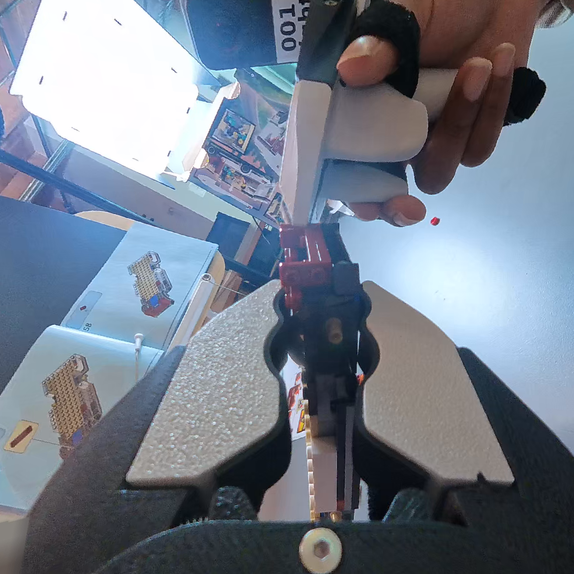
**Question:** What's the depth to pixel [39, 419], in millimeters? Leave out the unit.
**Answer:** 379

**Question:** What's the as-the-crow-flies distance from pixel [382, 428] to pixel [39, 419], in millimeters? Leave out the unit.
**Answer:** 423

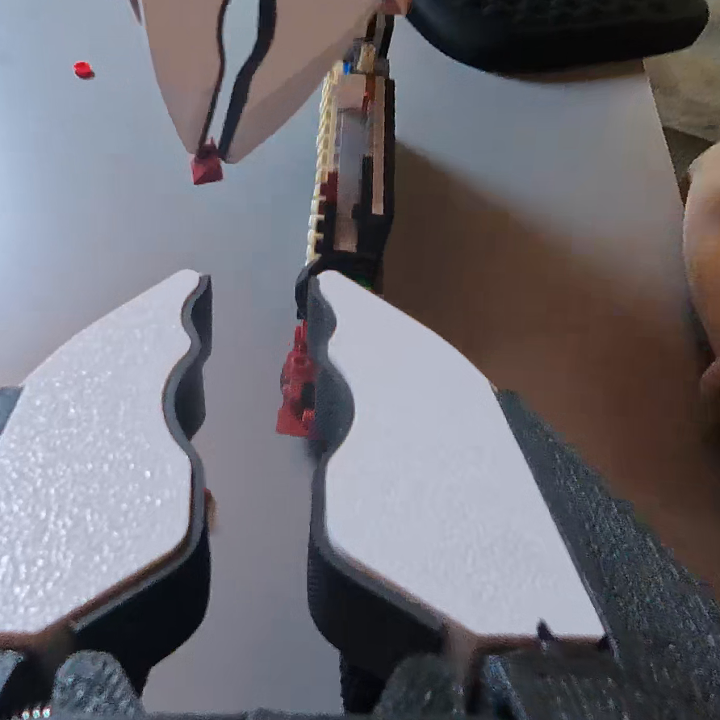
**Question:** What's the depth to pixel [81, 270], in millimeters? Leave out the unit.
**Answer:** 229

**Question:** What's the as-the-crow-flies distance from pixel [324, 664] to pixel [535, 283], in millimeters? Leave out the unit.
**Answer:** 168

